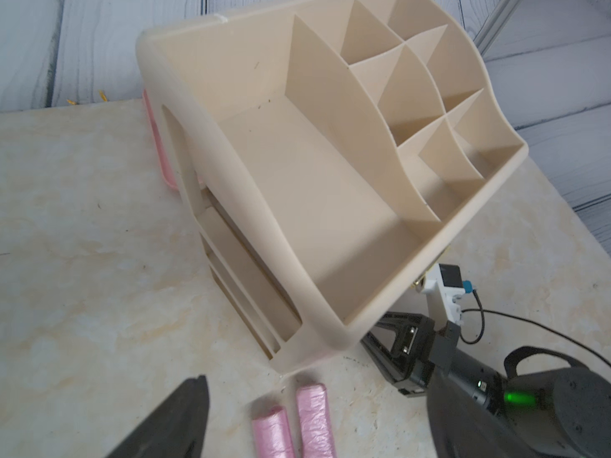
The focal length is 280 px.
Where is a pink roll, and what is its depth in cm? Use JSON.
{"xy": [271, 427], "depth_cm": 28.5}
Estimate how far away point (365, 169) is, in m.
0.180
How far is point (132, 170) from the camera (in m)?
0.402
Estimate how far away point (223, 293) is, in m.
0.358
